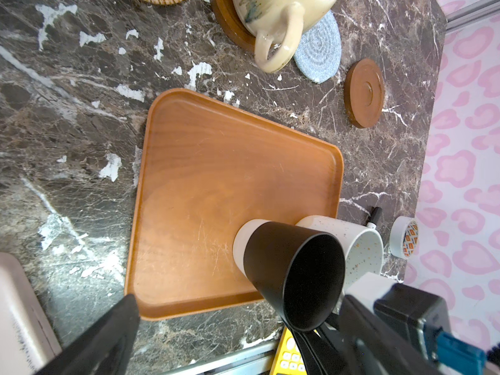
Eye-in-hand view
Camera view: the grey-blue coaster seen at (318, 51) left or right of the gripper?
A: left B: right
Answer: B: right
Checking alignment with the brown coaster seen at (364, 86): does the arm go left or right?
A: left B: right
Answer: B: right
In the approach direction, what's the distance between the fingertips and the brown coaster seen at (364, 86)?
A: 116.4 cm B: 18.8 cm C: 34.5 cm D: 63.4 cm
Answer: C: 34.5 cm
Teleop check — nudging the hand 50 cm forward, would it still be short of the grey-blue coaster seen at (318, 51)?
A: No B: Yes
Answer: A: No
Self-check: in my camera frame, up or down to aim at the brown coaster seen at (364, 86)?
A: up B: down
Answer: A: up
